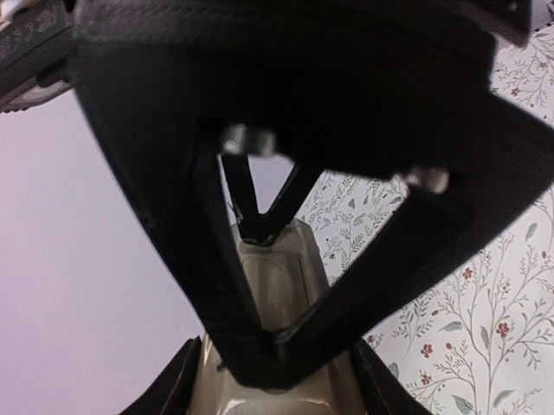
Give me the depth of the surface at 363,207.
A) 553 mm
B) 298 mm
A
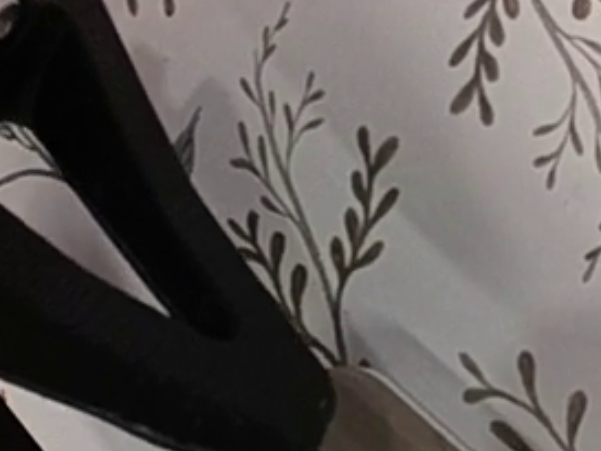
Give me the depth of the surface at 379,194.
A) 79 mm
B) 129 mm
B
